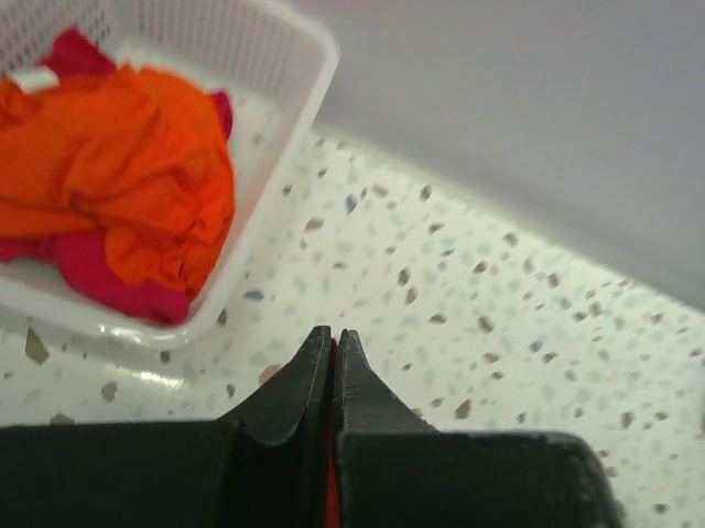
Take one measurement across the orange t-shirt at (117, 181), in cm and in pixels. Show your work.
Physical size: about 16.1 cm
Endpoints: (117, 70), (117, 274)
Size in the image = 274 - 70 = 204 px
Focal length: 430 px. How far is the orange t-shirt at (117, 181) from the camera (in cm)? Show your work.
Depth = focal length * physical size / size in the image = 430 * 16.1 / 204 = 33.9 cm
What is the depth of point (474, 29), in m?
0.390
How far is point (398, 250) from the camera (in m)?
0.496
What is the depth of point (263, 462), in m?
0.043
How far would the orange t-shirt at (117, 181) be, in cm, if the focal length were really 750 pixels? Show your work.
Depth = focal length * physical size / size in the image = 750 * 16.1 / 204 = 59.2 cm
